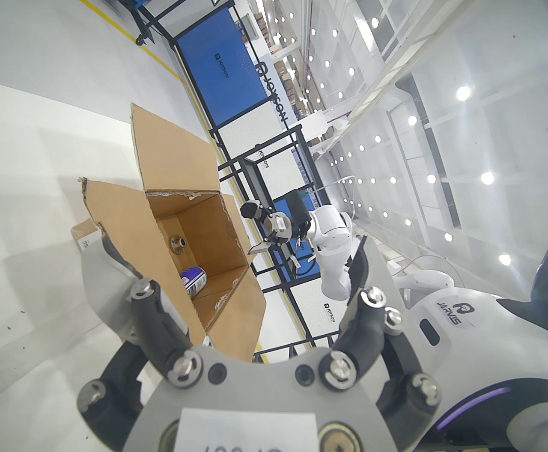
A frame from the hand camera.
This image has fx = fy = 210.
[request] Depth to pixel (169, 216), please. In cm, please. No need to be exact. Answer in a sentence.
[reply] Pixel (169, 216) sits 58 cm from the camera.
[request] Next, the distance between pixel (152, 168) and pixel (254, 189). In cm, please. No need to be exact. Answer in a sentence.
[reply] The vector from pixel (152, 168) to pixel (254, 189) has a length of 84 cm.
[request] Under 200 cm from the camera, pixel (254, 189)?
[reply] Yes.
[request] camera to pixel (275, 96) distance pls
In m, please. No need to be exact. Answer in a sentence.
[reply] The camera sees pixel (275, 96) at a depth of 2.99 m.
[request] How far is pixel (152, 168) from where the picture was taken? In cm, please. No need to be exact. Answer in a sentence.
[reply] From the viewpoint of this photo, pixel (152, 168) is 31 cm away.
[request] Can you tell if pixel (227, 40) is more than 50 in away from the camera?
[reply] Yes.
